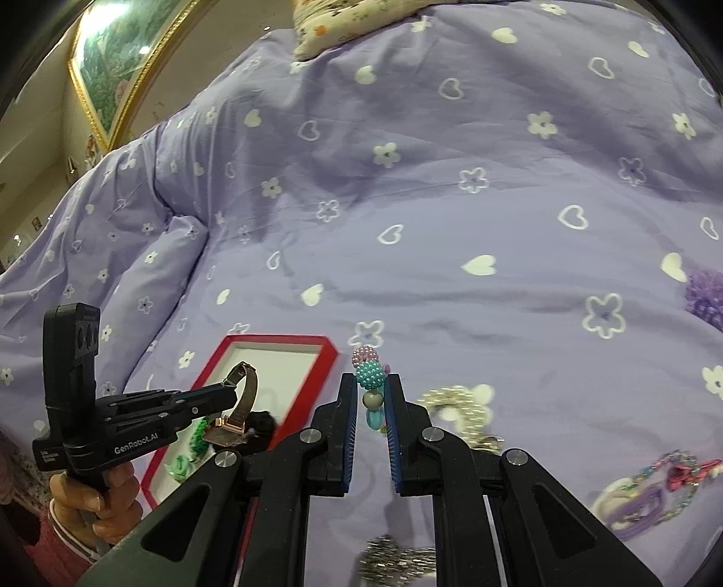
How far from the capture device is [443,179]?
1.187ft

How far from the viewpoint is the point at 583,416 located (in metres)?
0.144

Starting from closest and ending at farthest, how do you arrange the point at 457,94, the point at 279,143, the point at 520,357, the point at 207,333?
1. the point at 520,357
2. the point at 457,94
3. the point at 279,143
4. the point at 207,333

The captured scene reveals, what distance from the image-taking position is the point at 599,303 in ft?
0.589

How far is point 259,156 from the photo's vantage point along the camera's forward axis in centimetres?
45.4

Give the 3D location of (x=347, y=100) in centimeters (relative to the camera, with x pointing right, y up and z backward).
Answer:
(-3.2, 34.5, -36.2)

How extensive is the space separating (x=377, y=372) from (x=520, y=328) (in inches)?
6.20

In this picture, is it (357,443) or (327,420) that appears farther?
(357,443)

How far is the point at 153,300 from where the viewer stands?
0.567 m

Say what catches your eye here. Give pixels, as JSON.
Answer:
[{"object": "colourful beaded bracelet", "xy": [373, 384]}]

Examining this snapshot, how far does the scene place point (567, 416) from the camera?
0.152m

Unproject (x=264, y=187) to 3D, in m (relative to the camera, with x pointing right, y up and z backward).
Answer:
(-0.204, 0.244, -0.488)

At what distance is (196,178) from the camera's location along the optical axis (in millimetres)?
560

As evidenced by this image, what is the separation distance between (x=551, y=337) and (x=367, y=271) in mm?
240

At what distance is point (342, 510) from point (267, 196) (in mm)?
529

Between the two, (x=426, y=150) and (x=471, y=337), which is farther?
(x=426, y=150)

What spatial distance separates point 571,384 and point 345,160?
17.02 inches

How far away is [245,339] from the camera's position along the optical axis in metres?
0.383
